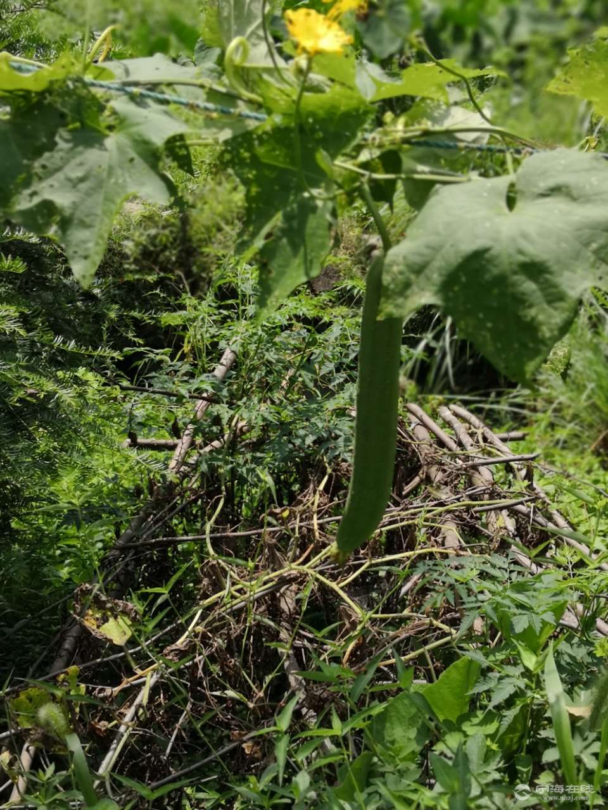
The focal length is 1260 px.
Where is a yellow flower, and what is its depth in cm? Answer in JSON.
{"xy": [315, 32], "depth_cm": 132.6}
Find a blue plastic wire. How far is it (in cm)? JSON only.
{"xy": [156, 95], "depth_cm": 144.8}
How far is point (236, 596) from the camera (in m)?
2.146
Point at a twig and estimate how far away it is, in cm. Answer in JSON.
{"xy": [167, 393], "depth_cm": 242.2}
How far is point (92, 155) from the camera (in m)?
1.423
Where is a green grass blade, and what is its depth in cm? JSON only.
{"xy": [559, 719], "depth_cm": 168.9}
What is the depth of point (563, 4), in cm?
133.9
